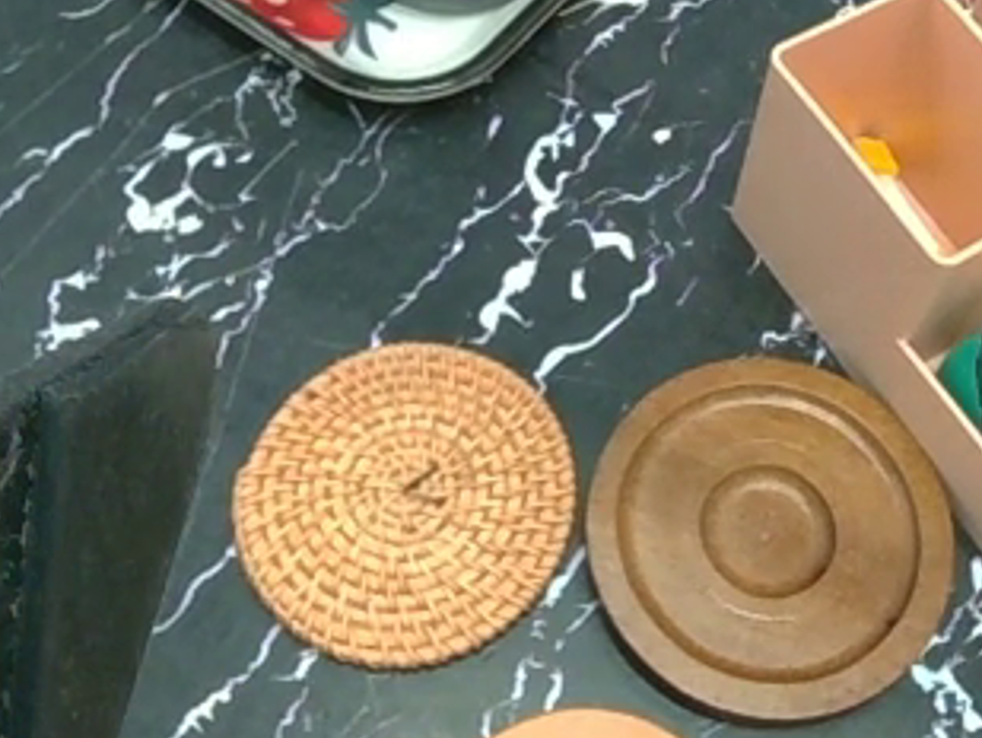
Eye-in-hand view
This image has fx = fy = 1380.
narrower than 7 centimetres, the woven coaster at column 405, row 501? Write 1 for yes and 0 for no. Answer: 0
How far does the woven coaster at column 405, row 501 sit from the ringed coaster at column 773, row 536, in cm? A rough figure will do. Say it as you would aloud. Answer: Eleven centimetres
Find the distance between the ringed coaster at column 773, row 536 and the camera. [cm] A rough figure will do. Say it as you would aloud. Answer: Forty-one centimetres
